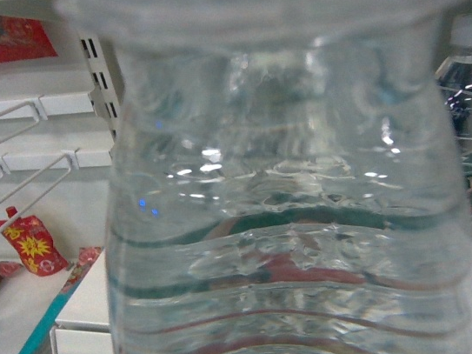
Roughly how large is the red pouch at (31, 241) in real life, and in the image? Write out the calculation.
Physical size ≈ 14.2 cm
Endpoints: (16, 220), (53, 273)
Size in the image = √((53 - 16)² + (273 - 220)²) = 65 px
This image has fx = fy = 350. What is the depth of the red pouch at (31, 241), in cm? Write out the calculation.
Distance = focal length · physical size / size in the image = 350 · 14.2 / 65 = 76.5 cm
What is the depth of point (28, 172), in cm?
66.8
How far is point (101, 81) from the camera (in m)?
0.557
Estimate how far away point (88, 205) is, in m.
0.705
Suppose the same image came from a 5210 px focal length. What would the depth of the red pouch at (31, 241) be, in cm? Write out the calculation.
Distance = focal length · physical size / size in the image = 5210 · 14.2 / 65 = 1138.2 cm
